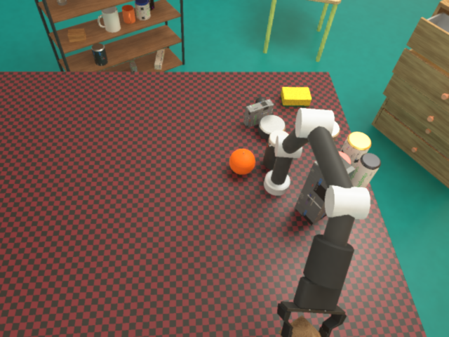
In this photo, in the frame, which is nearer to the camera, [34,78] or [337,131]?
[337,131]

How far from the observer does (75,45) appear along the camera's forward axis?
6.524ft

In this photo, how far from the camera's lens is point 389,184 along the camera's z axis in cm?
202.0

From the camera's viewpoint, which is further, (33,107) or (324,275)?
(33,107)

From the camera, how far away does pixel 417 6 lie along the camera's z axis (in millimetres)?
3163

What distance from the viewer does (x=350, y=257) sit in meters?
0.605

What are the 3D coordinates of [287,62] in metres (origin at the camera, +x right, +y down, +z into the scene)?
(0.444, -0.746, 2.594)

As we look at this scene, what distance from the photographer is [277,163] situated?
95.0 centimetres

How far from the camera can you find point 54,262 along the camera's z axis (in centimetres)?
88.2

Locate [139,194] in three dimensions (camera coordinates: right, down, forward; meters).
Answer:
(-0.232, 0.072, 1.007)

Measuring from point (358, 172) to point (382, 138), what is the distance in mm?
1388

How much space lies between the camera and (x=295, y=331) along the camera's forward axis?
0.642 metres

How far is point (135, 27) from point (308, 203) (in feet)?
5.409

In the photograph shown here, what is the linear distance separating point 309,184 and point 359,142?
0.221 m

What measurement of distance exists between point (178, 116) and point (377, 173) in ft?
4.422

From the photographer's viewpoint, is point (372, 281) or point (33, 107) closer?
point (372, 281)

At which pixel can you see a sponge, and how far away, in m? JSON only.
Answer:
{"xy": [295, 97], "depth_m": 1.226}

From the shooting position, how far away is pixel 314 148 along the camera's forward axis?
654 mm
